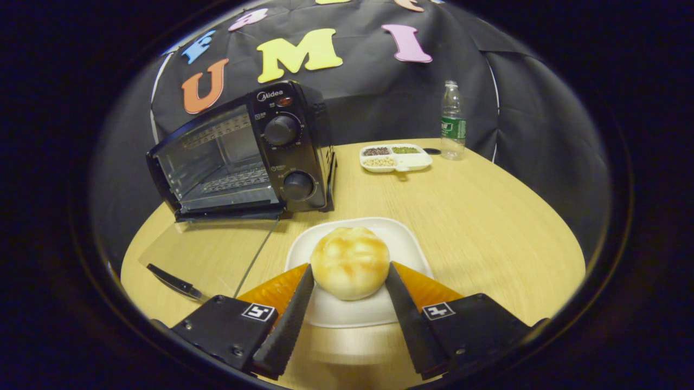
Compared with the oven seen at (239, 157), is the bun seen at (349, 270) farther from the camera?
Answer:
nope
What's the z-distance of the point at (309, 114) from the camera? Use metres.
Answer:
0.173
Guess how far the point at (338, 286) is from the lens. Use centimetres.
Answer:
11.0
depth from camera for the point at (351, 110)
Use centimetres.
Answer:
58.4
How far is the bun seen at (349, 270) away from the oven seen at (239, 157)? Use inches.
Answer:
17.6
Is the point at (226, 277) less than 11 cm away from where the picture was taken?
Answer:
nope
